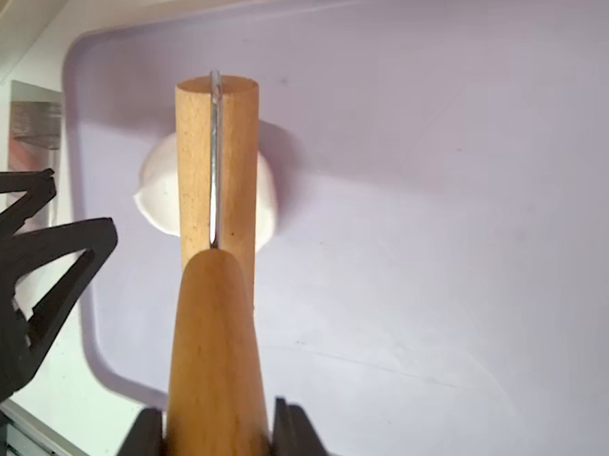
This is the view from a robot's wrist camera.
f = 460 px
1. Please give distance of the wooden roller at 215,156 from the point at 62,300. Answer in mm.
128 mm
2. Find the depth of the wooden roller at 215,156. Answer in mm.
155 mm
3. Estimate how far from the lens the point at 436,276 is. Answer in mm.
266 mm
